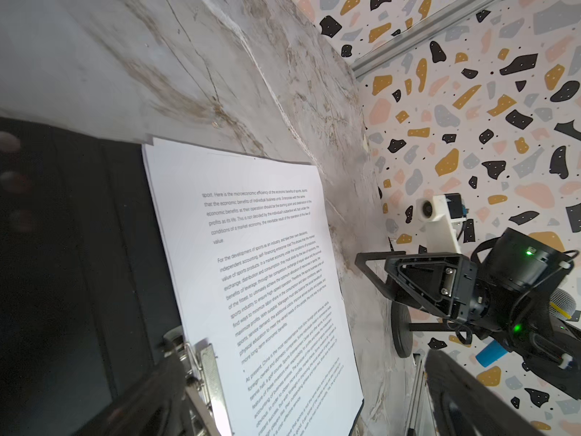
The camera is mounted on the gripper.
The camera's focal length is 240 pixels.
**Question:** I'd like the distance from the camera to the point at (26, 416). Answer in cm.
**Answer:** 9.5

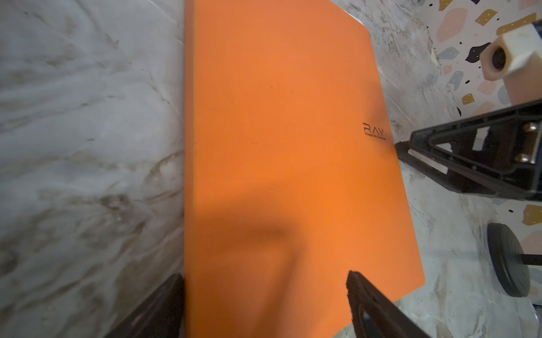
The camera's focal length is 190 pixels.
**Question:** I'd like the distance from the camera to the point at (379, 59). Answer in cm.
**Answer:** 27.6

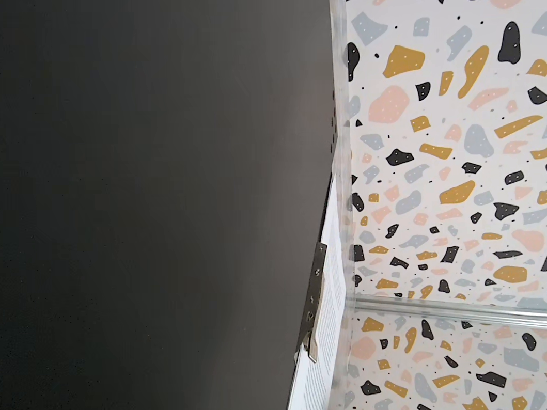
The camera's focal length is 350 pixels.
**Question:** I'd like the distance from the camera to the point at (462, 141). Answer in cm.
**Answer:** 56.8

